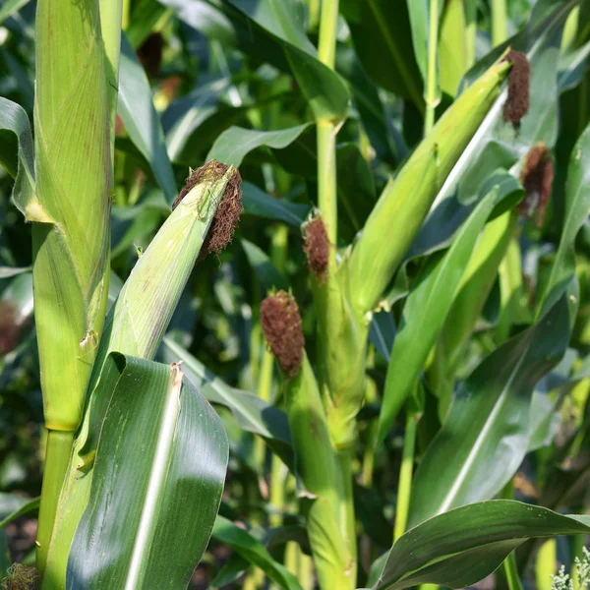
camera depth of the corn leaf located at (432,308)	104 cm.
depth reading for the thin stem located at (51,490)	77 cm.
camera-to-green husk located at (418,191) distance	99 cm.
